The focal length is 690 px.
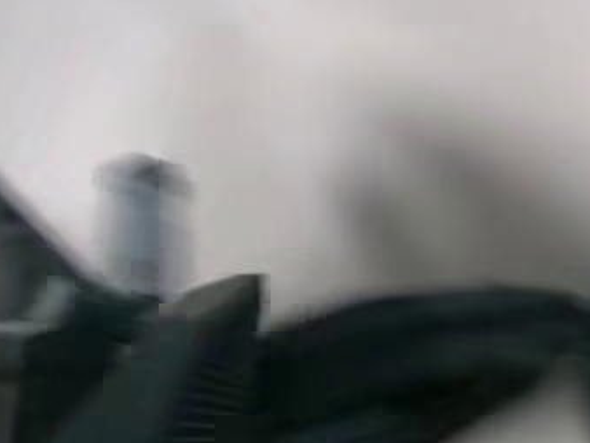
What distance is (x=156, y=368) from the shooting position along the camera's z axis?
0.072 metres

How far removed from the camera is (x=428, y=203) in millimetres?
191

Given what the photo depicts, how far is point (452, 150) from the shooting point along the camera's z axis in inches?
7.62

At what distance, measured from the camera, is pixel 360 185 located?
0.205 metres

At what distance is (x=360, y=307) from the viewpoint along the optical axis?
128 mm
